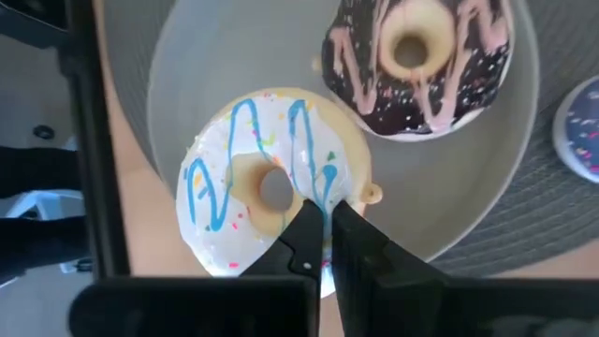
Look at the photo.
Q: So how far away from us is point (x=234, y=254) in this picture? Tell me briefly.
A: The z-distance from the camera to point (x=234, y=254) is 11.2 centimeters.
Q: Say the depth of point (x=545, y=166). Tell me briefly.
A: The estimated depth of point (x=545, y=166) from the camera is 14.3 centimeters.
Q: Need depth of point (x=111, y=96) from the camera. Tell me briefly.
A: From where the picture was taken, point (x=111, y=96) is about 21.6 centimeters away.
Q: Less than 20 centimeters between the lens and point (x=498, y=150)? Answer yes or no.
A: Yes.
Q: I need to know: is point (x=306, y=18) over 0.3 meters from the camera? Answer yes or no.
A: No.
